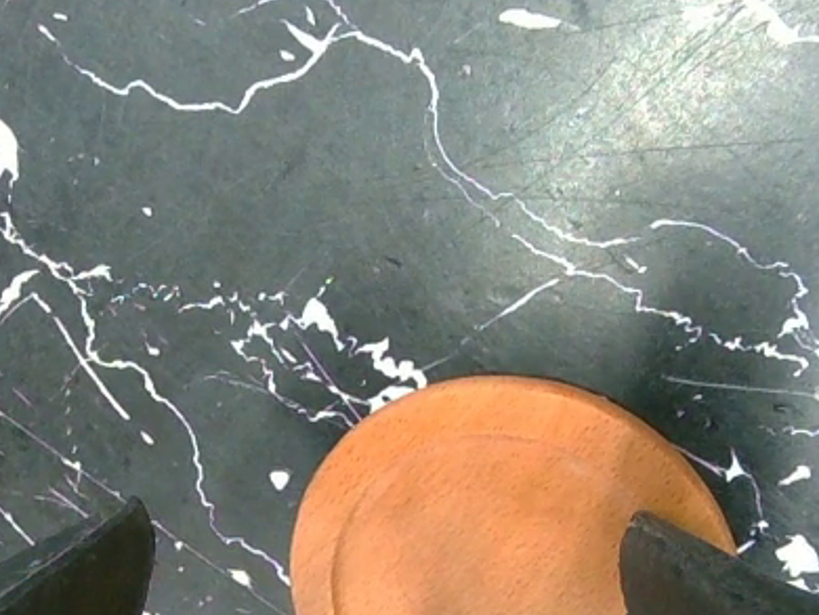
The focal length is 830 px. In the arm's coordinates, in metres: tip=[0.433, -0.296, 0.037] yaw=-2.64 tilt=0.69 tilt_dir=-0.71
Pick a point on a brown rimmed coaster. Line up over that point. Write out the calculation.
Brown rimmed coaster: pixel (460, 607)
Where the gripper would land: (405, 500)
Offset right in the image: about 0.011 m
Offset up in the image: about -0.021 m
Image right, in the arm's axes = (cos(yaw), sin(yaw)) = (cos(-2.64), sin(-2.64)) = (-0.877, -0.481)
Image up, in the arm's axes = (-sin(yaw), cos(yaw)) = (0.481, -0.877)
Move = offset right * image right + offset up * image up = 0.011 * (-0.877, -0.481) + (-0.021) * (0.481, -0.877) = (-0.020, 0.013) m
Target = tip + move = (0.433, -0.296) + (-0.020, 0.013) = (0.413, -0.283) m
Distance to move = sqrt((-0.020)^2 + 0.013^2) = 0.024 m
Lined up already (within 0.02 m)? 0.024 >= 0.02, so no
